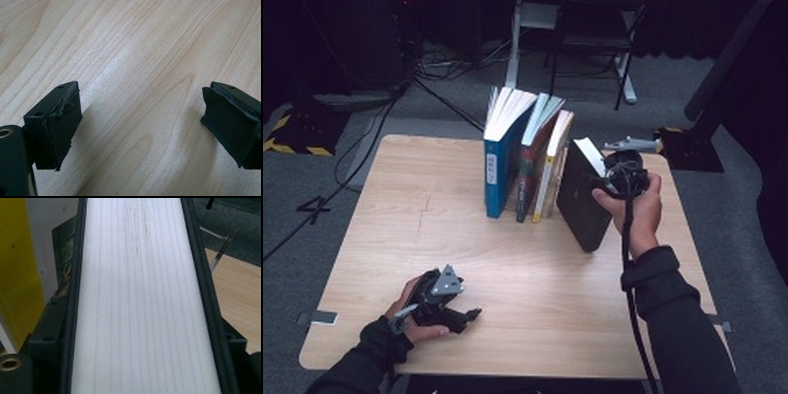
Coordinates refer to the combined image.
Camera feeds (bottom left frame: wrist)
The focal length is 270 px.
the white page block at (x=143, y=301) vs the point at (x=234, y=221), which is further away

The point at (x=234, y=221)

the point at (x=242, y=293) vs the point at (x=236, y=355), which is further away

The point at (x=242, y=293)

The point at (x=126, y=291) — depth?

8 cm

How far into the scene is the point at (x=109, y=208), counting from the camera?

9 cm

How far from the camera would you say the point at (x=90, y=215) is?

9 cm

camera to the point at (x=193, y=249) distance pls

9 cm

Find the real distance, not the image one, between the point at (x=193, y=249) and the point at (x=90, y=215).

4 cm

